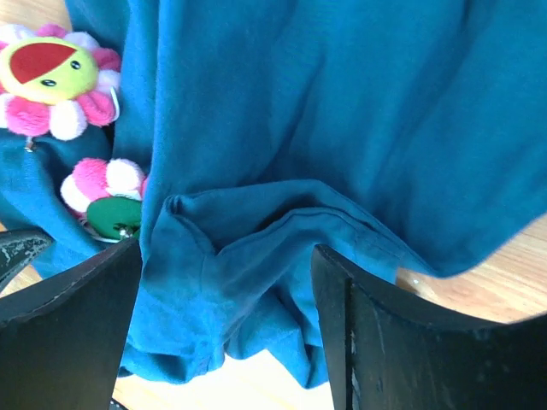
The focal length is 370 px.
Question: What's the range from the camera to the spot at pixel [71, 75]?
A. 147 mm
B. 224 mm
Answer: A. 147 mm

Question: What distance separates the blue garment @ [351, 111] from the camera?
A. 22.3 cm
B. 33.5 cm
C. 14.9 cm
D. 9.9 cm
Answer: C. 14.9 cm

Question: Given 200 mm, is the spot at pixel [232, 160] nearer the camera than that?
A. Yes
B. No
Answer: A. Yes

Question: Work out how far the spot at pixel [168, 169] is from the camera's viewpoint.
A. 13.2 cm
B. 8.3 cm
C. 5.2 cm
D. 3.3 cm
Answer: A. 13.2 cm

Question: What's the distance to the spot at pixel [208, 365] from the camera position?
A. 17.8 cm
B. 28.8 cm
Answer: A. 17.8 cm

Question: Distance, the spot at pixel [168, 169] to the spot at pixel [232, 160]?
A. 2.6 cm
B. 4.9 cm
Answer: A. 2.6 cm

